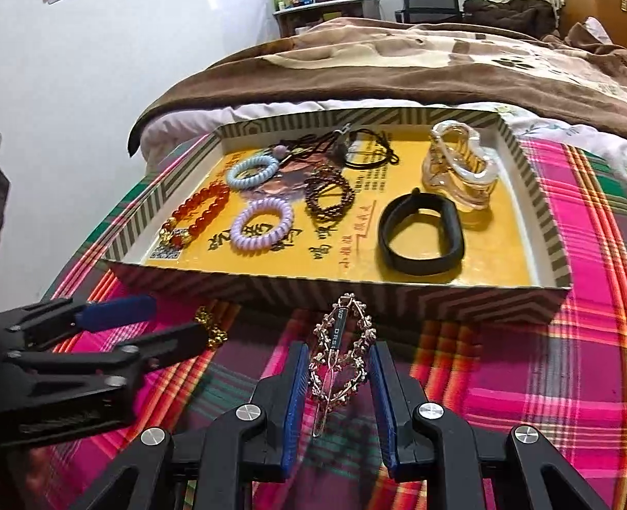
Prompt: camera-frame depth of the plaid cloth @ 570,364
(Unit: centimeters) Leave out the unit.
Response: 12

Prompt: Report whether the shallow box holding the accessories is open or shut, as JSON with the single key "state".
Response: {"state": "open"}

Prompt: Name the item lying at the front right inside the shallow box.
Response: a black wristband

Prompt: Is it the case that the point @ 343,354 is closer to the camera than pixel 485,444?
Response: No

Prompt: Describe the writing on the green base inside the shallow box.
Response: The base is yellow, not green; it has black and red characters.

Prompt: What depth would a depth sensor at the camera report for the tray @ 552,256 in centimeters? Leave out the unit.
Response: 15

